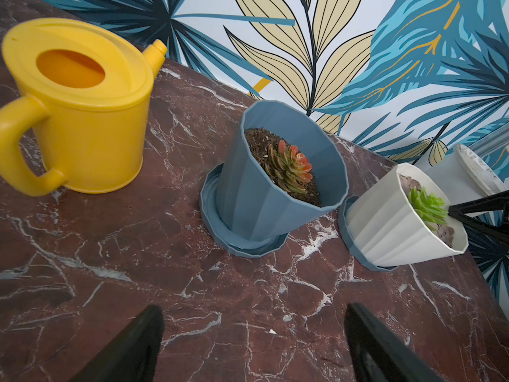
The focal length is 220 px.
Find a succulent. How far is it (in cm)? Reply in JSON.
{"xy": [286, 166], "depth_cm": 25.0}
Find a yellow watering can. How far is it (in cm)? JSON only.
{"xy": [84, 77], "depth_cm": 18.9}
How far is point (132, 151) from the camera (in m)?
0.228
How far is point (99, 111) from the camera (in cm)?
16.6
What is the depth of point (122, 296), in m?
0.209
